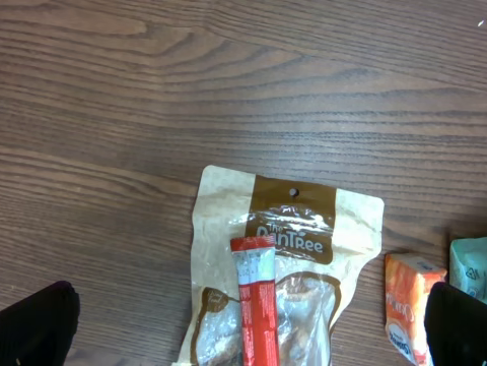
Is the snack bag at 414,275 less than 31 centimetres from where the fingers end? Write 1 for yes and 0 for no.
1
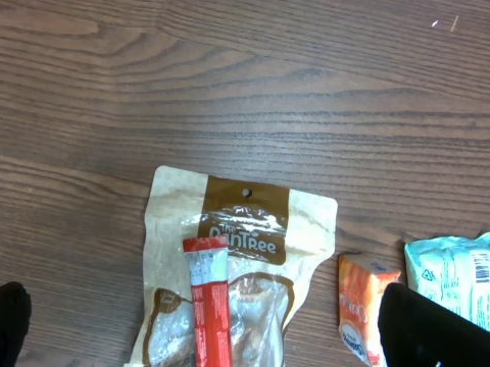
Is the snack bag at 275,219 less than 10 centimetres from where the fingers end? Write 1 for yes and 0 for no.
0
